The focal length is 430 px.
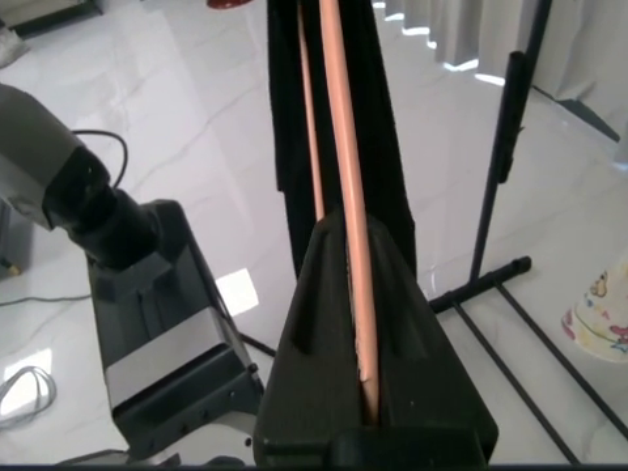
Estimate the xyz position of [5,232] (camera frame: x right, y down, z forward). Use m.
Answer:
(-1.131, -0.012, 1.530)

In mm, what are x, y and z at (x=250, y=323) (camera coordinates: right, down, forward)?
(-196, 273, 1305)

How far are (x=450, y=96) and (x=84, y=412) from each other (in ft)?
5.791

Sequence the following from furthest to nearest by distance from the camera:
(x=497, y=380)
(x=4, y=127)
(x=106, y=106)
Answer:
1. (x=106, y=106)
2. (x=497, y=380)
3. (x=4, y=127)

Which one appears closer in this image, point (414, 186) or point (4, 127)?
point (4, 127)

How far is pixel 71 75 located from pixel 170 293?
2617 mm

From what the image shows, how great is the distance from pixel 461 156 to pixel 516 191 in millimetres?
245

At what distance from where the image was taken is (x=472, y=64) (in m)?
1.887

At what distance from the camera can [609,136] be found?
1502 mm

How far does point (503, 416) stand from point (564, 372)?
0.658ft

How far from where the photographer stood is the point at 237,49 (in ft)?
7.794

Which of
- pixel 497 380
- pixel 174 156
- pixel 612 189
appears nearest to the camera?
pixel 497 380

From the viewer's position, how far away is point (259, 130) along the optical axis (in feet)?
6.201

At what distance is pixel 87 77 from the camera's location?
247.1 centimetres

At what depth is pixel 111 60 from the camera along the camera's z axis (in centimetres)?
256.8

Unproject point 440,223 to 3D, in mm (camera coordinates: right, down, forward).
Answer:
(425, -42, 1429)

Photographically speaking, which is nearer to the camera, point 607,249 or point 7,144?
point 7,144

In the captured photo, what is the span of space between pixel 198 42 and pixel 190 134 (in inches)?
34.63

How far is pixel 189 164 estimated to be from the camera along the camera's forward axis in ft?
5.986

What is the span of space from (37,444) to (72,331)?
1.103 feet

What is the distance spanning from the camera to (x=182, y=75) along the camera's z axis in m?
2.304

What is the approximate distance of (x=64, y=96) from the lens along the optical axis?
2.376 meters

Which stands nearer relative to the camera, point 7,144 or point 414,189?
point 7,144
